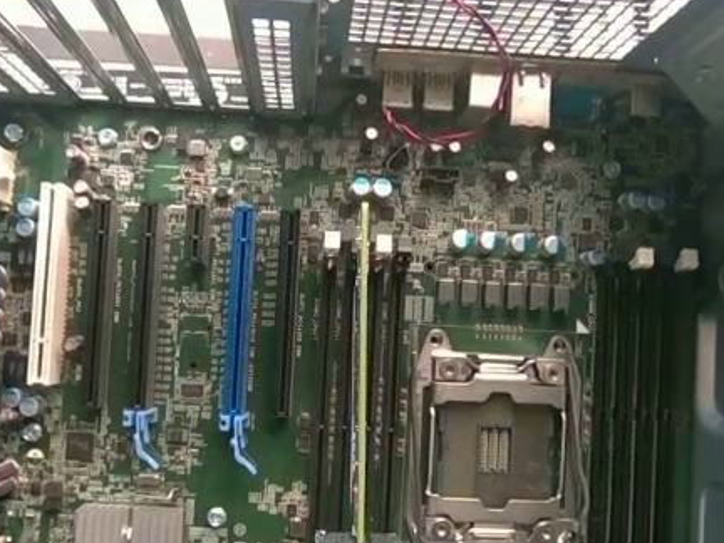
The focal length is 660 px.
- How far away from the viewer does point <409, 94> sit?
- I'd say 292 mm.
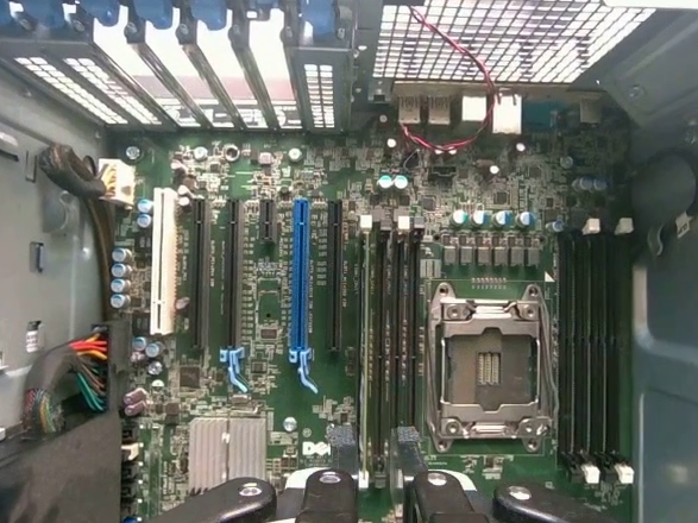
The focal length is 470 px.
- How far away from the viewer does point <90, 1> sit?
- I'd say 173 mm.
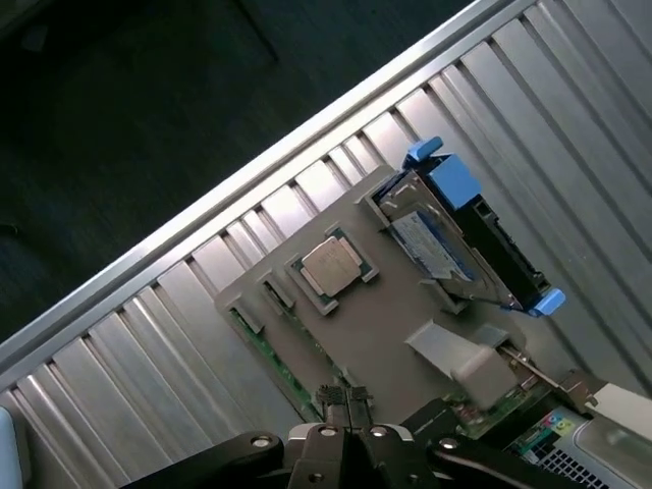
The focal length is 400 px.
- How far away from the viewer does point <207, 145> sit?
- I'd say 1230 mm.
